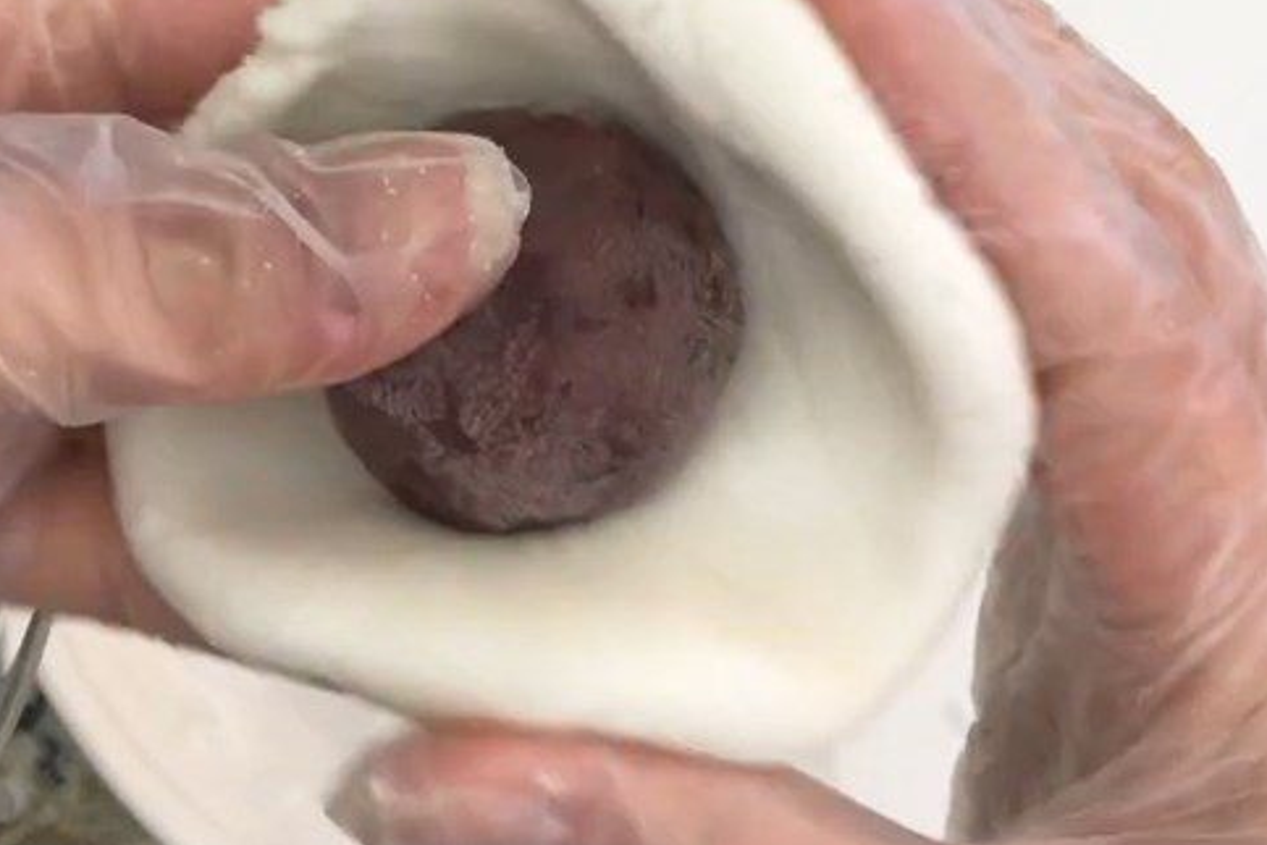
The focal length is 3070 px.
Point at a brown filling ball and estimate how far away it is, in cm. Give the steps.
Location: (560, 345)
Edge pixels: (444, 518), (680, 171)
Size in the image = sqrt((680 - 444)^2 + (518 - 171)^2) = 420 px
True size: about 3.7 cm
Depth = focal length * true size / size in the image = 3070 * 3.7 / 420 = 27.0 cm
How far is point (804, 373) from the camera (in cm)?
27.5
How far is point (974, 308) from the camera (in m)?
0.251
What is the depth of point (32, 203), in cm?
26.8
